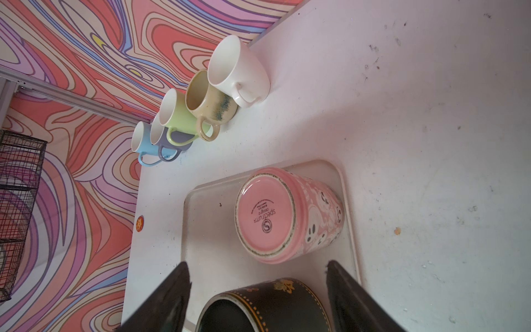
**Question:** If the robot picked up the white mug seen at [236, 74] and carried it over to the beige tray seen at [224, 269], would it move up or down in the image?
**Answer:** down

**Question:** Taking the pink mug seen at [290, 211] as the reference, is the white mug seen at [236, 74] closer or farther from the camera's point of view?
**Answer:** farther

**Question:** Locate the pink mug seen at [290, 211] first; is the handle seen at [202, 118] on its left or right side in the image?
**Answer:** left

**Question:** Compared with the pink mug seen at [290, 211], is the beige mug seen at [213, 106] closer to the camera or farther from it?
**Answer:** farther

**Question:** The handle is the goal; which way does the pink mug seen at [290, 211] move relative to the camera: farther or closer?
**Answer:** farther

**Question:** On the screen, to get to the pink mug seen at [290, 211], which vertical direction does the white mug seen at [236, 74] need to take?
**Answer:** down

